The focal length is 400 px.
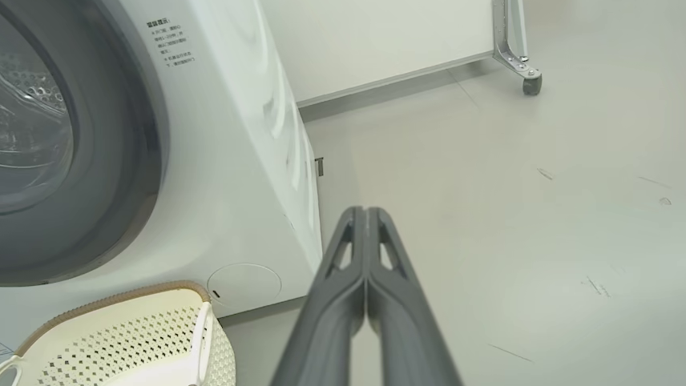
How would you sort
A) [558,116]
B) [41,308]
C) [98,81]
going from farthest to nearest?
[558,116] → [41,308] → [98,81]

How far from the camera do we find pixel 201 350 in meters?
0.46

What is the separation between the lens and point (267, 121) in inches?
20.55

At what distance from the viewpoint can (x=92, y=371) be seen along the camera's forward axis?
58.7cm

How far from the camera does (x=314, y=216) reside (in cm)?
70.1

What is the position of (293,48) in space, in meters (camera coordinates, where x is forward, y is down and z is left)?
(0.965, -0.357, 0.123)

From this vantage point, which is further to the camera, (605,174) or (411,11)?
(411,11)

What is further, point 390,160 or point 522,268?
point 390,160

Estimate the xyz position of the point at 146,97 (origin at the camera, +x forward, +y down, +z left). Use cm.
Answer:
(35.7, -8.7, 18.0)

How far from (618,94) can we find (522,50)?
0.28m

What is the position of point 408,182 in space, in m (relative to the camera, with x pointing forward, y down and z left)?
(0.815, -0.022, -0.133)

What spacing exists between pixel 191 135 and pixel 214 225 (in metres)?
0.13

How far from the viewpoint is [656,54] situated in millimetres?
971

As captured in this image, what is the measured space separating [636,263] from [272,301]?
539 mm

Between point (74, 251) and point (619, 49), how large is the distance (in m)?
1.29

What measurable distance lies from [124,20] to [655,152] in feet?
2.83

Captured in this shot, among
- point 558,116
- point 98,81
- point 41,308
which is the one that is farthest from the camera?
point 558,116

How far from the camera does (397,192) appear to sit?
2.620 ft

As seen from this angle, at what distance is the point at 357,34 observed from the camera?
972mm

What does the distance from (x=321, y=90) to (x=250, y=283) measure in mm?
618

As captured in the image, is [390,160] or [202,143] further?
[390,160]

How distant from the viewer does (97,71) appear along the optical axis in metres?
0.35

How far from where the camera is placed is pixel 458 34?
101.4cm
